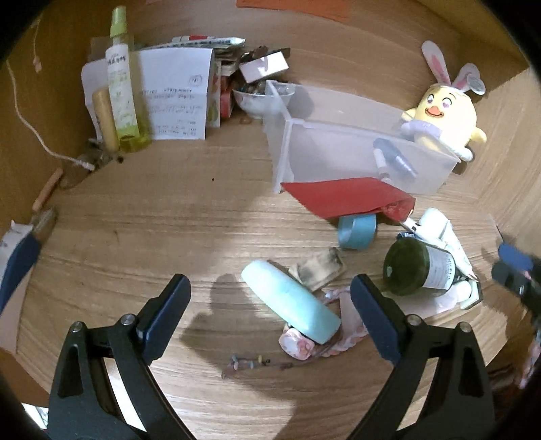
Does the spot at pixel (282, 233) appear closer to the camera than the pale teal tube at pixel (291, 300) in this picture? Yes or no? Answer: no
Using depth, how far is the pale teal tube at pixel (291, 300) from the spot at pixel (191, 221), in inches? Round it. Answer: Somewhere around 4 inches.
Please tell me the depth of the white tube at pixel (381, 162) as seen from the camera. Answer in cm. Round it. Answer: Depth: 19 centimetres.
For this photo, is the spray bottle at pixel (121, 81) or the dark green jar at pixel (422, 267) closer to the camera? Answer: The closer one is the dark green jar.
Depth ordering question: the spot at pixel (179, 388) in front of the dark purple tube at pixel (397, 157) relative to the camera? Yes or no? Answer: yes
